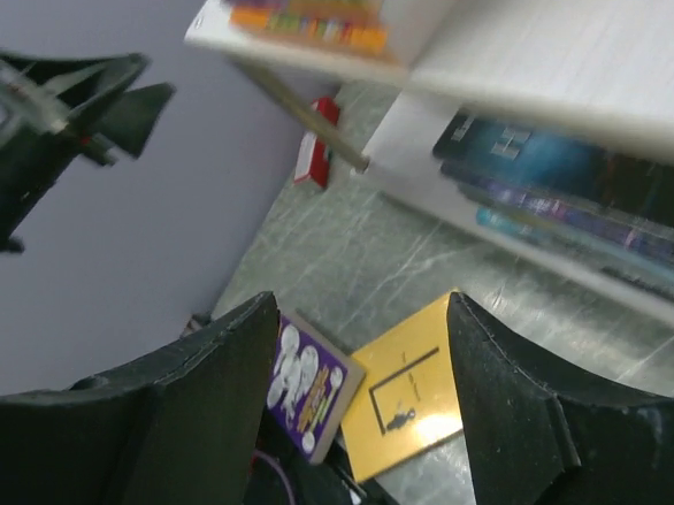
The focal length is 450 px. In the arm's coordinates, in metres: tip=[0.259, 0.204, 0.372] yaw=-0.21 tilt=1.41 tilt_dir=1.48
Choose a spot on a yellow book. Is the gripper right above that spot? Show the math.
Yellow book: at (405, 410)
Where the gripper would land: (607, 425)
Offset right in the image ≈ -0.212 m
Offset up in the image ≈ 0.030 m
Image right, in the arm's axes = (cos(yaw), sin(yaw)) = (cos(-0.21), sin(-0.21)) = (0.978, -0.208)
Image up, in the arm's axes = (-sin(yaw), cos(yaw)) = (0.208, 0.978)
Move = offset right × image right + offset up × image up = -0.212 × (0.978, -0.208) + 0.030 × (0.208, 0.978) = (-0.201, 0.073) m
Goal = tip + move = (0.259, 0.204) + (-0.201, 0.073) = (0.058, 0.277) m
Length of the move = √((-0.201)² + 0.073²) = 0.214 m
Lined up (within 0.02 m)? 0.214 ≥ 0.02, so no
